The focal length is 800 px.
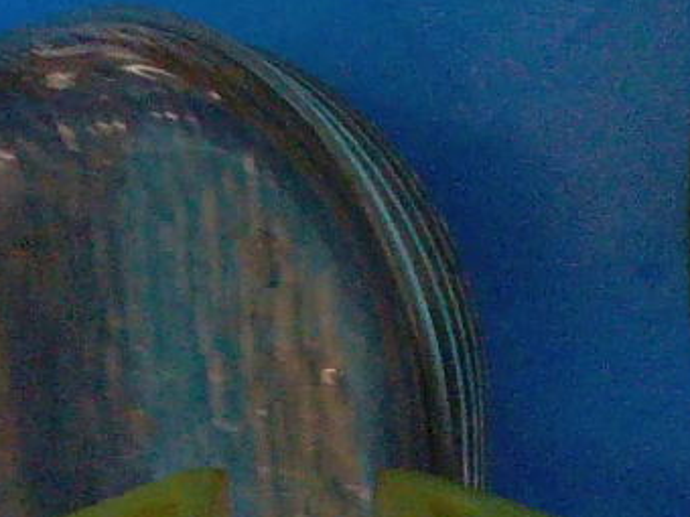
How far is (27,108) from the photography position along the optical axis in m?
0.129

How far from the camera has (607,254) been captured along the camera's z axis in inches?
5.09

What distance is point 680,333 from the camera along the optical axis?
0.410 feet

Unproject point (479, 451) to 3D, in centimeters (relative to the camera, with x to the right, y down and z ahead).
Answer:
(2.0, 2.8, 12.1)

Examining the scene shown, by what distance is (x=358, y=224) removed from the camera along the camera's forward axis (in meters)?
0.111

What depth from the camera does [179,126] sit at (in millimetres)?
121

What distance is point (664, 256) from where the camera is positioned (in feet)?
0.411

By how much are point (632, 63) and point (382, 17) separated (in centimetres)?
4.4

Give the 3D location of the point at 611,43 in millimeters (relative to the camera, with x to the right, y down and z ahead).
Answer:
(42, -34, 126)

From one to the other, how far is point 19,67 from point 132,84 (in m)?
0.022

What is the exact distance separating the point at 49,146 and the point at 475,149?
0.240 feet

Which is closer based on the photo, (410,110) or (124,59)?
(124,59)

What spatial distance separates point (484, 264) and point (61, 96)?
76 mm

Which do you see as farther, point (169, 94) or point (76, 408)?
point (76, 408)

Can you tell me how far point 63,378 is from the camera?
0.465ft

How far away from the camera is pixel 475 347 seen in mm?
123

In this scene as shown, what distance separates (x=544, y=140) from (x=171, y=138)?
61 millimetres

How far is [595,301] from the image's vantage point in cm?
13.1

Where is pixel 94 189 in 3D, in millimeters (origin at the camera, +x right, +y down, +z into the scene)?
(-43, -12, 132)

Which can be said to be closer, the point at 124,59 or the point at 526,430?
the point at 124,59

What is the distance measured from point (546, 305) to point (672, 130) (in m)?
0.034
